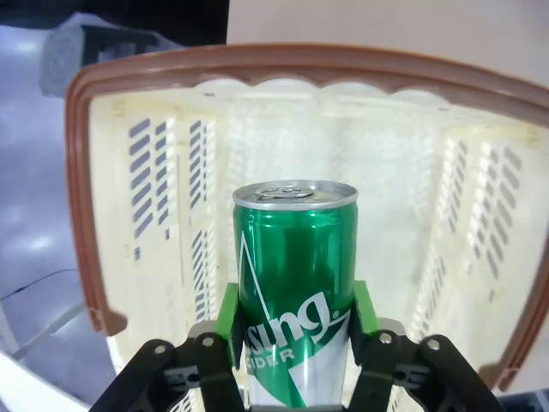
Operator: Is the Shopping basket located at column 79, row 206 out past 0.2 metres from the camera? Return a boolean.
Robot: False
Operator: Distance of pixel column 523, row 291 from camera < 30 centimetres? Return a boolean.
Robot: True
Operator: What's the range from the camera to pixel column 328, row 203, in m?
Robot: About 0.106 metres
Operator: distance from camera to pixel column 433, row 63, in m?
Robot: About 0.092 metres
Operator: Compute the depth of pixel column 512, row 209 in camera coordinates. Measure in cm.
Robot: About 14.1 centimetres
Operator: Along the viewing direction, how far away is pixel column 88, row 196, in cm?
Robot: About 14.4 centimetres
